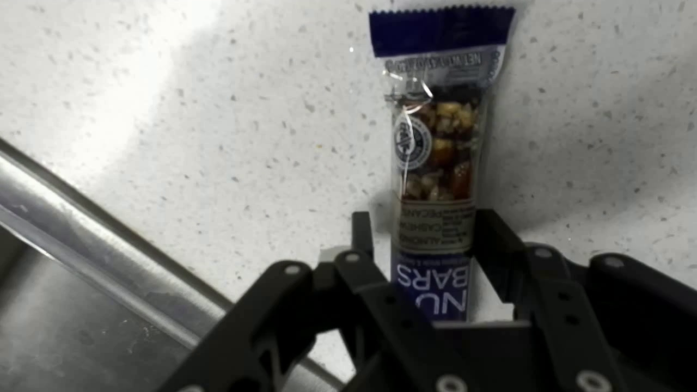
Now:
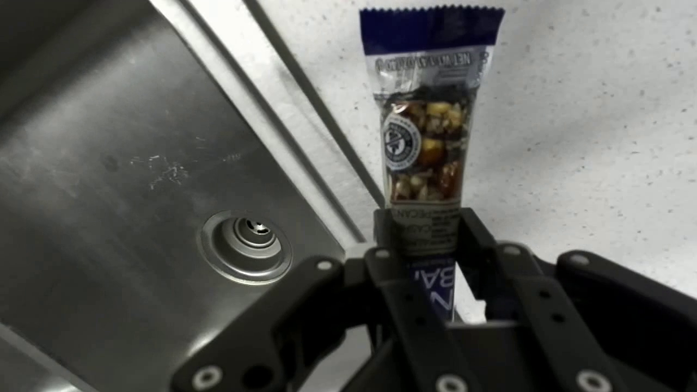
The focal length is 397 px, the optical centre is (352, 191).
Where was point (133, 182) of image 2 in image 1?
[111, 350]
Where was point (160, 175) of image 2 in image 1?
[134, 338]
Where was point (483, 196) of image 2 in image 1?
hidden
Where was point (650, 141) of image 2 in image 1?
[608, 234]
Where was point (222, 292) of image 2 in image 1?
out of view
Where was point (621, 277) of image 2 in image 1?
on the gripper
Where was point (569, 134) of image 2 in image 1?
hidden
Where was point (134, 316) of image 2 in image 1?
out of view
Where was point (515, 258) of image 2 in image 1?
on the gripper
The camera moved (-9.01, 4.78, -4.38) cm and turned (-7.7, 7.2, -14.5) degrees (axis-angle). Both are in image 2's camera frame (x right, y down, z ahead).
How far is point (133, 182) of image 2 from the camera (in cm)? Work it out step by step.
Match in image 1: (111, 350)
Lens distortion: small
Corrected for the turn = (111, 350) rotated by (7.7, -7.2, 14.5) degrees = (19, 229)
Shift in x = 19 - 133 = -114 px
Pixels from centre = 19 - 352 = -333 px
Depth = (focal length * move right - pixels from centre * move ahead) / shift = (397 * (-9.01) - (-333) * (-4.38)) / (-114) = (-3576.97 - 1458.54) / (-114) = -5035.51 / (-114) = 44.2 cm
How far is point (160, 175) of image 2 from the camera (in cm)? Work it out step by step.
Match in image 1: (134, 338)
Lens distortion: small
Corrected for the turn = (134, 338) rotated by (7.7, -7.2, 14.5) degrees = (47, 222)
Shift in x = 47 - 160 = -113 px
Pixels from centre = 47 - 352 = -305 px
Depth = (focal length * move right - pixels from centre * move ahead) / shift = (397 * (-9.01) - (-305) * (-4.38)) / (-113) = (-3576.97 - 1335.9) / (-113) = -4912.87 / (-113) = 43.5 cm
